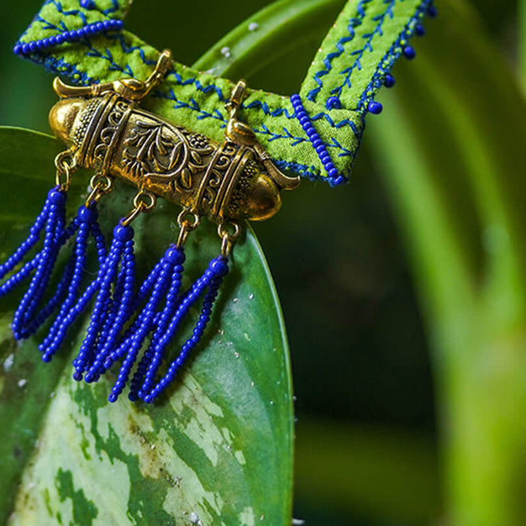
Q: How long is the blue seed bead strand located at x=103, y=297, measured along its longest visible side, in millimetres?
A: That's around 30 millimetres.
Q: wondering how long the ornate gold pendant located at x=113, y=279 is
I need it in millimetres.
A: It's about 63 millimetres long.
Q: Before I go further, how long is the brass pendant located at x=169, y=150, in millimetres?
A: It comes to about 46 millimetres.
